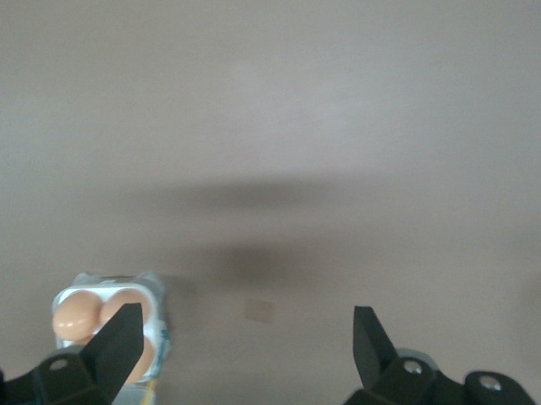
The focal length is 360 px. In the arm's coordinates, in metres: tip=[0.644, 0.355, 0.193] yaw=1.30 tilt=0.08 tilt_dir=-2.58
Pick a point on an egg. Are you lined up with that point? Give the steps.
Egg: at (75, 319)
Going straight down, the gripper lands at: (275, 230)
Gap right in the image ≈ -0.176 m
Gap up in the image ≈ -0.068 m
Image right, in the arm's axes = (cos(yaw), sin(yaw)) = (cos(1.30), sin(1.30)) = (0.267, 0.964)
Image up, in the arm's axes = (-sin(yaw), cos(yaw)) = (-0.964, 0.267)
Move = gap right * image right + gap up * image up = -0.176 * (0.267, 0.964) + (-0.068) * (-0.964, 0.267) = (0.019, -0.188) m
Target = tip + move = (0.644, 0.355) + (0.019, -0.188) = (0.663, 0.167) m
Length of the move = sqrt(0.019^2 + (-0.188)^2) = 0.189 m
Lined up (within 0.02 m)? 0.189 >= 0.02, so no
